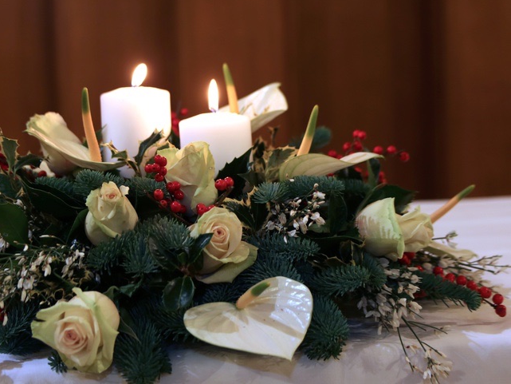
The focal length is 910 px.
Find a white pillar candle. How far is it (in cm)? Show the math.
Position in the image: (134, 115)
Edges: (108, 160), (146, 65)
Apparent span = √((146 - 108)² + (160 - 65)²) = 102 px
Physical span ≈ 11.1 cm
Depth = focal length · physical span / apparent span = 910 · 11.1 / 102 = 99.0 cm
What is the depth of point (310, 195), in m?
0.88
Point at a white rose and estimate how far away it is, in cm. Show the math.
Position in the image: (80, 330)
Edges: (37, 314), (114, 343)
Apparent span = √((114 - 37)² + (343 - 314)²) = 82 px
Physical span ≈ 6.8 cm
Depth = focal length · physical span / apparent span = 910 · 6.8 / 82 = 75.5 cm
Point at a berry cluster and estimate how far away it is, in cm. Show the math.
Position in the image: (176, 190)
Edges: (145, 172), (222, 198)
Apparent span = √((222 - 145)² + (198 - 172)²) = 81 px
Physical span ≈ 7.8 cm
Depth = focal length · physical span / apparent span = 910 · 7.8 / 81 = 87.6 cm
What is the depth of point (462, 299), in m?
0.88
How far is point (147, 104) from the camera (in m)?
0.98
